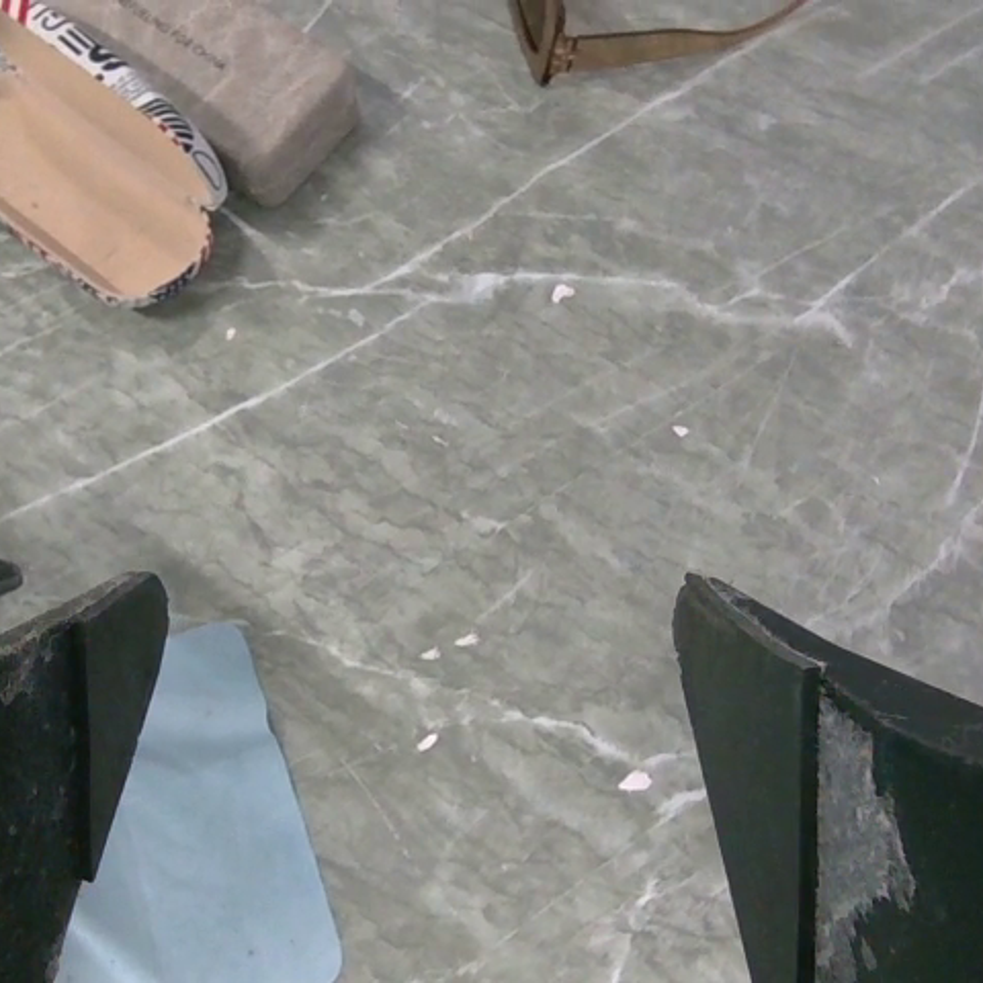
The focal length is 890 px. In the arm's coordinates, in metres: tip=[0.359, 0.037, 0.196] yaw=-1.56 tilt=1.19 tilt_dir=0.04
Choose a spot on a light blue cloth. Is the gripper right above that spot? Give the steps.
Light blue cloth: pixel (203, 902)
Spot straight below the gripper: (482, 695)
Gap right in the image ≈ -0.101 m
Gap up in the image ≈ -0.071 m
Image right, in the arm's axes = (cos(yaw), sin(yaw)) = (cos(-1.56), sin(-1.56)) = (0.011, -1.000)
Image up, in the arm's axes = (-sin(yaw), cos(yaw)) = (1.000, 0.011)
Move = gap right × image right + gap up × image up = -0.101 × (0.011, -1.000) + (-0.071) × (1.000, 0.011) = (-0.072, 0.100) m
Target = tip + move = (0.359, 0.037) + (-0.072, 0.100) = (0.287, 0.137) m
Length of the move = √((-0.072)² + 0.100²) = 0.123 m
Lined up (within 0.02 m)? 0.123 ≥ 0.02, so no
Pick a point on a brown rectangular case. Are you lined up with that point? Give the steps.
Brown rectangular case: pixel (29, 134)
Spot straight below the gripper: (482, 695)
Gap right in the image ≈ -0.211 m
Gap up in the image ≈ 0.259 m
Image right, in the arm's axes = (cos(yaw), sin(yaw)) = (cos(-1.56), sin(-1.56)) = (0.011, -1.000)
Image up, in the arm's axes = (-sin(yaw), cos(yaw)) = (1.000, 0.011)
Move = gap right × image right + gap up × image up = -0.211 × (0.011, -1.000) + 0.259 × (1.000, 0.011) = (0.257, 0.214) m
Target = tip + move = (0.359, 0.037) + (0.257, 0.214) = (0.616, 0.251) m
Length of the move = √(0.257² + 0.214²) = 0.334 m
Lined up (within 0.02 m)? 0.334 ≥ 0.02, so no
